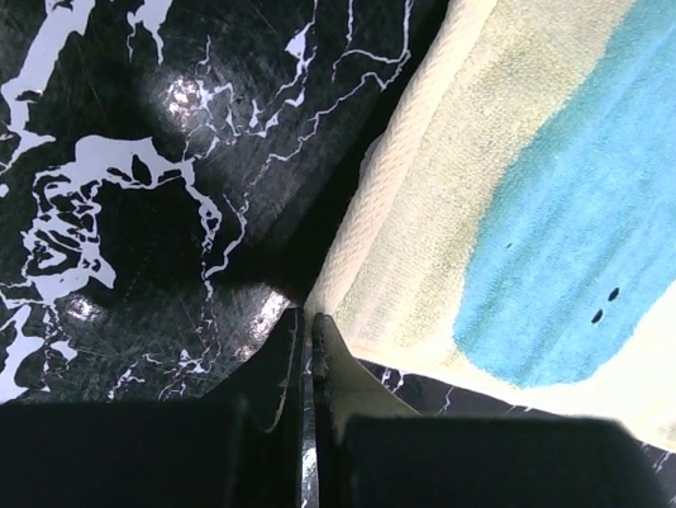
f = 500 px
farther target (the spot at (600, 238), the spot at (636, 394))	spot at (636, 394)
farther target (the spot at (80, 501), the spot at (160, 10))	spot at (160, 10)
